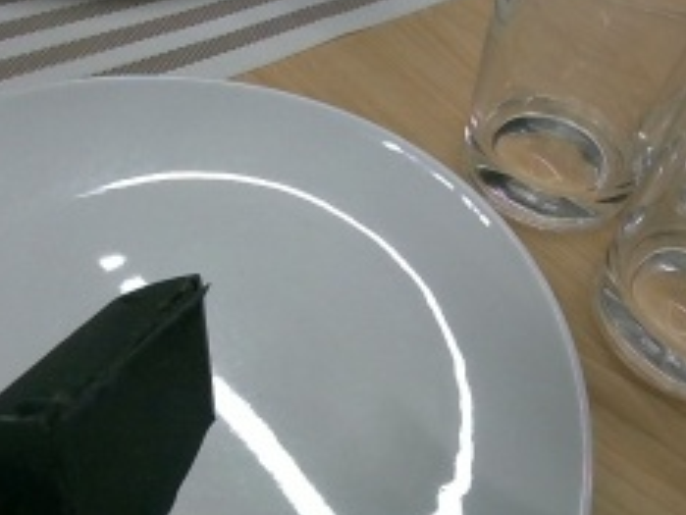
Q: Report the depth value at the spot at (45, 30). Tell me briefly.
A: About 26.0 cm from the camera.
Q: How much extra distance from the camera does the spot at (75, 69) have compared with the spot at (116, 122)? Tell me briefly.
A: Approximately 4.4 cm.
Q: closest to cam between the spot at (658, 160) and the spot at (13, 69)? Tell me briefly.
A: Closer: the spot at (658, 160)
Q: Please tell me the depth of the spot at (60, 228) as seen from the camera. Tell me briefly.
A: Close to 19.0 cm.
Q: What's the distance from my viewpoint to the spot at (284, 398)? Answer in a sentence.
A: The spot at (284, 398) sits about 16.6 cm away.
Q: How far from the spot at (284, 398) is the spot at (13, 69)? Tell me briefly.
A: Around 16.4 cm.
